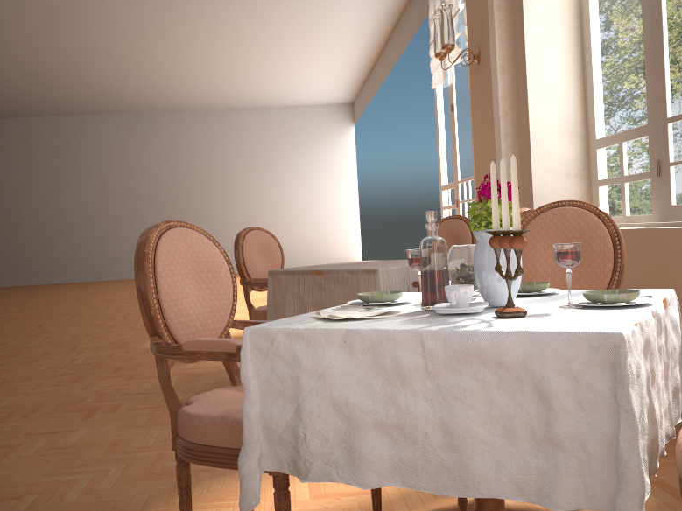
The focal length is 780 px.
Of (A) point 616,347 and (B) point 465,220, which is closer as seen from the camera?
(A) point 616,347

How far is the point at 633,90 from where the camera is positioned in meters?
3.99

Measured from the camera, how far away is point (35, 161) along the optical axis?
18.5 m

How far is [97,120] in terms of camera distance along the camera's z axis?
18.6 meters

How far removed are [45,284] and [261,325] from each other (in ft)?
59.4

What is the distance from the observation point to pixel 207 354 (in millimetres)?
1903

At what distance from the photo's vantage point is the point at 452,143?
814 cm

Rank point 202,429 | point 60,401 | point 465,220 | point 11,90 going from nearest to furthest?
point 202,429 → point 60,401 → point 465,220 → point 11,90

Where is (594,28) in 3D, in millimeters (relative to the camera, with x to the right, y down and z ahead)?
(1450, -1302, 4422)

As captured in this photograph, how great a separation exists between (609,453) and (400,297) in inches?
32.5

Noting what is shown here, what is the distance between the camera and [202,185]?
741 inches

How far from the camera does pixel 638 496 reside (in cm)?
126

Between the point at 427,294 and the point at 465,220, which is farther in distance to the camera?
the point at 465,220

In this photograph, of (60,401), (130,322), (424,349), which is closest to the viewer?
(424,349)

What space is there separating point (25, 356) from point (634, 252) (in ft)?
15.8

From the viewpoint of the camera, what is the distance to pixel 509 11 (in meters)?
4.72

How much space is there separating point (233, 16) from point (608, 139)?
7.82 metres

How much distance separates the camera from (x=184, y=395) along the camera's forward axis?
436cm

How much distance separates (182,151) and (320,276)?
608 inches

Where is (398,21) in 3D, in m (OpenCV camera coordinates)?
(0.87, -3.52, 11.63)

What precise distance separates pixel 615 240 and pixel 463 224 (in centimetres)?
245

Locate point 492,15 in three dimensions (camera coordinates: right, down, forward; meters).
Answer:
(0.93, -1.47, 4.73)

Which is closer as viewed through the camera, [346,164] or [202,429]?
[202,429]
